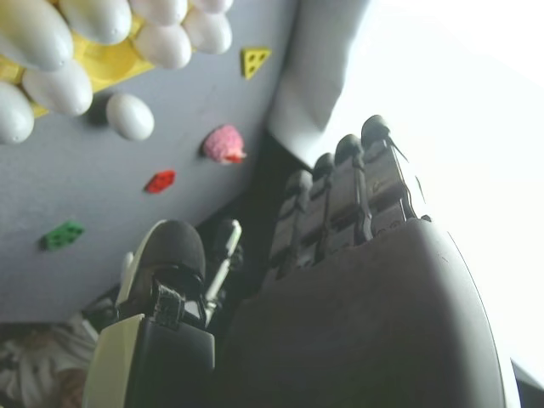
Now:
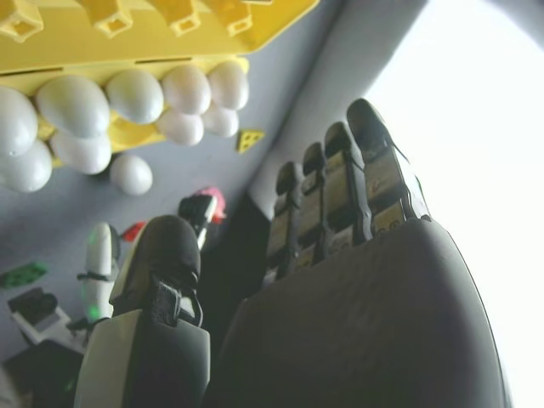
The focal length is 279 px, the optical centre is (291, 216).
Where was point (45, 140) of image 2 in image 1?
[16, 83]
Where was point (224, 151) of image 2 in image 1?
[229, 79]
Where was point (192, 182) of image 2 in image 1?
[202, 121]
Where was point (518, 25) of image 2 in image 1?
out of view
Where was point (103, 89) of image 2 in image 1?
[55, 6]
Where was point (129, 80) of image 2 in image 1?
out of view
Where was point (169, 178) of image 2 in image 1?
[176, 119]
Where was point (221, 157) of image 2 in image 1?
[227, 87]
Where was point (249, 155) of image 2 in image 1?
[258, 81]
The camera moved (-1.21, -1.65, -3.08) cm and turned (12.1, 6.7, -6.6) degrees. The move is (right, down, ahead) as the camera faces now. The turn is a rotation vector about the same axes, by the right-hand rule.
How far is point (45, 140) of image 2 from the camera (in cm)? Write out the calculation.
Match in image 1: (16, 83)
Lens distortion: too large to triangulate
Depth by eye ≈ 21.7 cm
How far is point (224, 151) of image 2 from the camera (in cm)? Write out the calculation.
Match in image 1: (229, 79)
Lens distortion: small
Without the rotation = (229, 79) rotated by (-12.1, -6.7, 6.6) degrees = (212, 136)
Disparity in y = 136 − 151 = -15 px
Pixels from centre = 136 − 216 = -80 px
Depth = (focal length × move down − pixels from centre × move ahead) ÷ disparity = (279 × (-1.65) − (-80) × (-3.08)) ÷ (-15) = (-460.35 − 246.4) ÷ (-15) = -706.75 ÷ (-15) = 47.1 cm
